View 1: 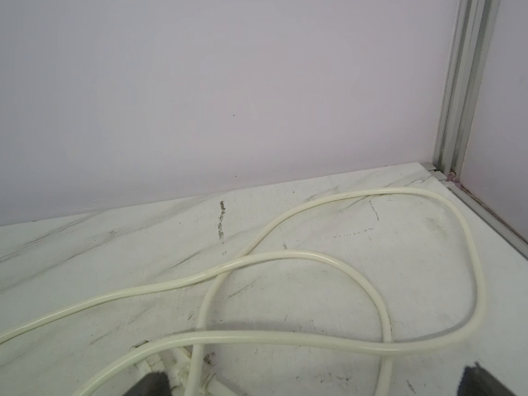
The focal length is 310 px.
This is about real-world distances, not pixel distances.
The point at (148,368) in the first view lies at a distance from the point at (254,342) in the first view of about 74 millimeters.
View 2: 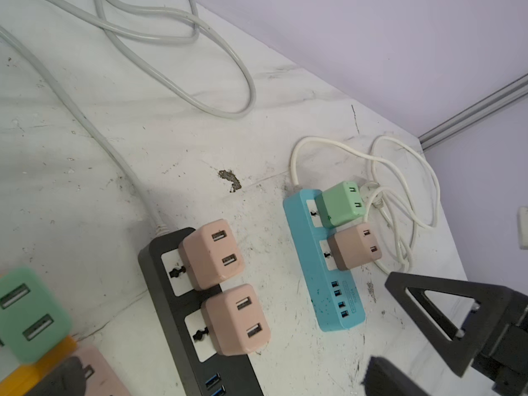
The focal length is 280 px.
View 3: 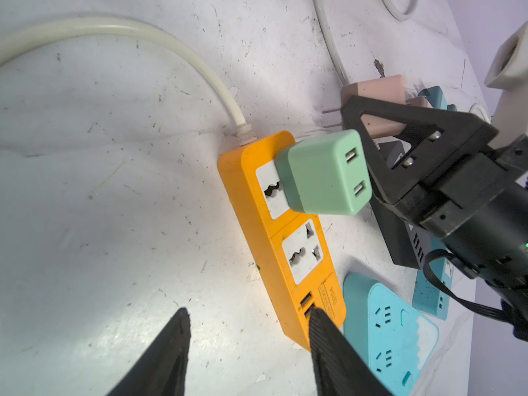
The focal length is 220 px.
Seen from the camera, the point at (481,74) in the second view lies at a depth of 678 millimeters.
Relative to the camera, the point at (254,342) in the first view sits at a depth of 221 millimeters.
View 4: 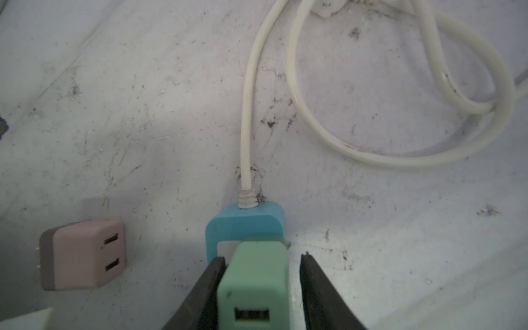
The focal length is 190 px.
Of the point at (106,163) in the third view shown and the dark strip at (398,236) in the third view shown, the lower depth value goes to the point at (106,163) in the third view shown.
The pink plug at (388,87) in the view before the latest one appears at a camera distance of 175 millimeters.
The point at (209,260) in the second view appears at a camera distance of 195 millimeters.
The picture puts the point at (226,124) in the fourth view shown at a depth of 146 millimeters.
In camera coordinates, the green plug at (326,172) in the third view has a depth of 117 millimeters.
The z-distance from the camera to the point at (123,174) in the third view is 121 millimeters.
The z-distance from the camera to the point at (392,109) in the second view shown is 728 millimeters.
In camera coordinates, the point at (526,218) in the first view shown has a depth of 322 millimeters.
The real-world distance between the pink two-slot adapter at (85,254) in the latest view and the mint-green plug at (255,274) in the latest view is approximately 137 millimeters.
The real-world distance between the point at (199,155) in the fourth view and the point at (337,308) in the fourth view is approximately 124 millimeters.
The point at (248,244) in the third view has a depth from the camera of 170 millimeters.
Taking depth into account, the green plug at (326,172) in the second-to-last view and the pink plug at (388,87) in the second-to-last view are 108 millimeters apart.
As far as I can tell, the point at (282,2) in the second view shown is 485 millimeters from the camera.
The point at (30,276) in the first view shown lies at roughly 327 millimeters from the camera.
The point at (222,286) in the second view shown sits 274 millimeters from the camera.
